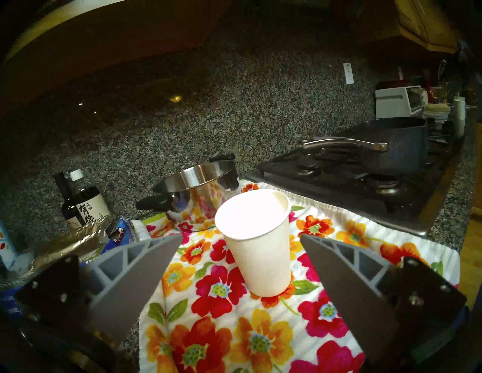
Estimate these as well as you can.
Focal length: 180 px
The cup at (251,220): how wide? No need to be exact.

About 6 cm across.

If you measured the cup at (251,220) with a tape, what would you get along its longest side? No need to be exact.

Probably 12 cm.

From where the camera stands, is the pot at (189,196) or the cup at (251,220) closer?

The cup, I think.

